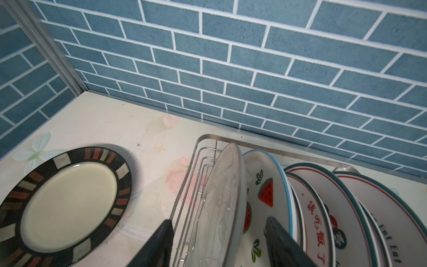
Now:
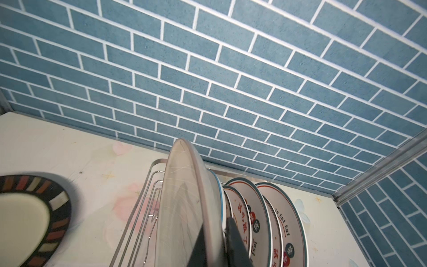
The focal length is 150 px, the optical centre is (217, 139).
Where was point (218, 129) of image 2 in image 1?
[276, 95]
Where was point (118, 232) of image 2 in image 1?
[171, 204]
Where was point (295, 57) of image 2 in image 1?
out of view
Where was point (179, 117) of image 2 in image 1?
[226, 83]
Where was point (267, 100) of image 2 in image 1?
[365, 40]
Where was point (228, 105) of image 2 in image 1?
[293, 58]
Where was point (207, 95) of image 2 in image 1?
[262, 47]
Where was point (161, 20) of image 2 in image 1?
out of view
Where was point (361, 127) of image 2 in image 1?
out of view
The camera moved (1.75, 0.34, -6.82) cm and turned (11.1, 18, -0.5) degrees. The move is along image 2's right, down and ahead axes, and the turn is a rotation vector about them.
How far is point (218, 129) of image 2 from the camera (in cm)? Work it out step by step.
Same point in image 1: (276, 95)
Lens distortion: small
Without the rotation = (276, 95) rotated by (-11.1, -18, 0.5) degrees = (225, 128)
Disparity in x = 225 - 218 = 7 px, too small to triangulate
Depth: about 47.1 cm
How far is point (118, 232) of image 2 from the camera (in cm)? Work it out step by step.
Same point in image 1: (171, 204)
Lens distortion: small, but non-square pixels can throw off triangulation
Depth: about 31.7 cm
